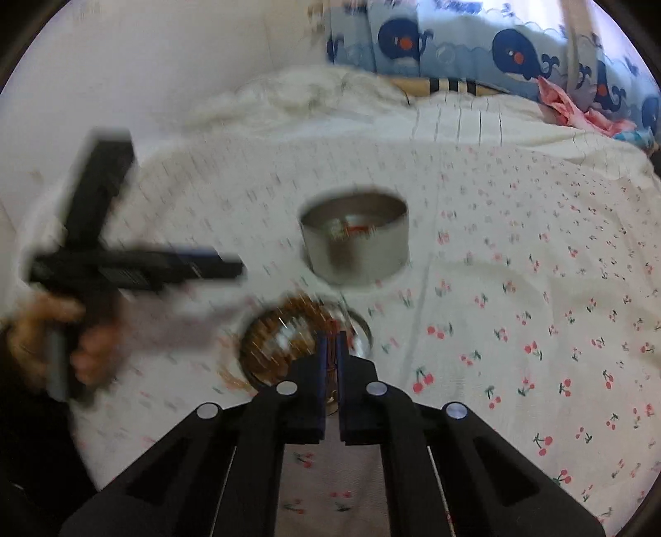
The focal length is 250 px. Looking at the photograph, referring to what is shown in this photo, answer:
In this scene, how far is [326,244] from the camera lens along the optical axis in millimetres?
195

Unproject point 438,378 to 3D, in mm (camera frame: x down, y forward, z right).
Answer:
(64, 141, 67)

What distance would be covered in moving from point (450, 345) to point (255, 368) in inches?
5.26

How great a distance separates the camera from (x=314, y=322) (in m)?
0.175

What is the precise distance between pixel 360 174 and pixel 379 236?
228 millimetres

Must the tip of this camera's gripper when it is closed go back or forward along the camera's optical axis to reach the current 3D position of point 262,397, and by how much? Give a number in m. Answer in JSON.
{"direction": "back", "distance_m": 0.057}

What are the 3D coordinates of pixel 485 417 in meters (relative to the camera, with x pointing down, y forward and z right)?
(0.082, 0.112, 0.089)

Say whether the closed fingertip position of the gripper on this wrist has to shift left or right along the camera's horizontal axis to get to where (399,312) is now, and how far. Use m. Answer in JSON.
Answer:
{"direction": "right", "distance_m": 0.050}

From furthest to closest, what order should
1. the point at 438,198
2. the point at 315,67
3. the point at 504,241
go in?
the point at 315,67
the point at 438,198
the point at 504,241

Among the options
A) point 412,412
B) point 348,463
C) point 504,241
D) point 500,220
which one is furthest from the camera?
point 500,220

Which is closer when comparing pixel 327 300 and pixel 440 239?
pixel 327 300

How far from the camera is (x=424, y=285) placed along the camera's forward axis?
0.647ft

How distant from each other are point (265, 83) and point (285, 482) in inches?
41.98

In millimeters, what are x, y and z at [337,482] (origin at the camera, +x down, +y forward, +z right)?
(108, 103, 3)

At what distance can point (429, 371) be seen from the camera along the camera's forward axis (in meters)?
0.147

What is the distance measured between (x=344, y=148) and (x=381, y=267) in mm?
364

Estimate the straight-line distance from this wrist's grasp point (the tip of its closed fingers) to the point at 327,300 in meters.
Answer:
0.082

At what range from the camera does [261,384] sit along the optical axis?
15.1 centimetres

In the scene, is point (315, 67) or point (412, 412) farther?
point (315, 67)

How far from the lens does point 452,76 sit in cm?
67.5

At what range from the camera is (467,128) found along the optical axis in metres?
0.474

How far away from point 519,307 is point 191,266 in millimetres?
240

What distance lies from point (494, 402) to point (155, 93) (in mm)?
1086

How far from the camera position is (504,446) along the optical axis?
0.046 metres

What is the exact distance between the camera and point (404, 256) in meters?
0.216

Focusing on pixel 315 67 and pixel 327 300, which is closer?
pixel 327 300

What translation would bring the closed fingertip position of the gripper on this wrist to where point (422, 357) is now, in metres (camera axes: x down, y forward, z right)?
(0.017, 0.026, 0.059)
